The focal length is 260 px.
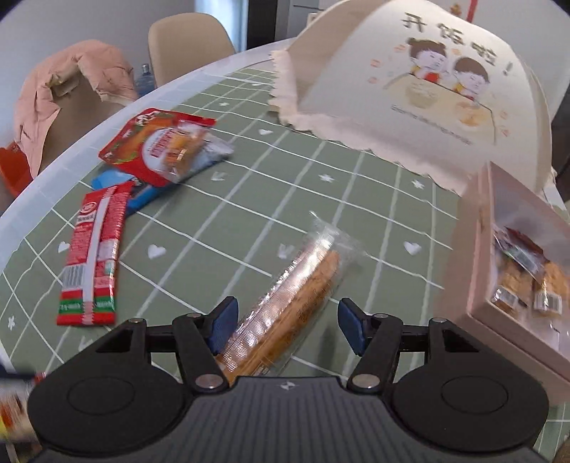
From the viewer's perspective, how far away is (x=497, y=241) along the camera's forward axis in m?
0.220

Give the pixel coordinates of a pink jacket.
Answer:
[64, 89]

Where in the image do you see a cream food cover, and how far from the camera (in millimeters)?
(410, 89), 278 millimeters

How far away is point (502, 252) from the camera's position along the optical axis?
21.2cm

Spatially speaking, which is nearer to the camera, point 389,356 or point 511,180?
point 389,356

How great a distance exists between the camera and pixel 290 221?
0.231 meters

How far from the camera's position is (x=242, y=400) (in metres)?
0.050

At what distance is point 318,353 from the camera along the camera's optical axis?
165 mm

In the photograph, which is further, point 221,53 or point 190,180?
point 221,53

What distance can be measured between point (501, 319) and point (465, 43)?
36.1cm

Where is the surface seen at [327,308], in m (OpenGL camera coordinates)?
(0.028, -0.050, -0.185)

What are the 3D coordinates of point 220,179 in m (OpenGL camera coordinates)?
(-0.068, 0.060, -0.255)

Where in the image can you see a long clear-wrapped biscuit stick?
[303, 285]

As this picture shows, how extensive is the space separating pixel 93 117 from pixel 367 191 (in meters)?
1.001

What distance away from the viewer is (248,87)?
1.334 ft

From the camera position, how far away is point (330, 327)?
6.96 inches

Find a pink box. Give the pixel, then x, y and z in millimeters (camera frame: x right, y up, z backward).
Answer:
(474, 249), at (143, -8, -168)

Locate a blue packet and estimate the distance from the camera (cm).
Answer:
[143,194], 22.0 cm

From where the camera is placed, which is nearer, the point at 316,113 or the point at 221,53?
the point at 316,113

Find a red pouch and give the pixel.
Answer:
(157, 146)

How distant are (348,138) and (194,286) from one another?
25.5 cm

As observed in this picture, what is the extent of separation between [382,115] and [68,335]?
0.407 meters

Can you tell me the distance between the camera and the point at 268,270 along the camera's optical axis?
0.656 feet
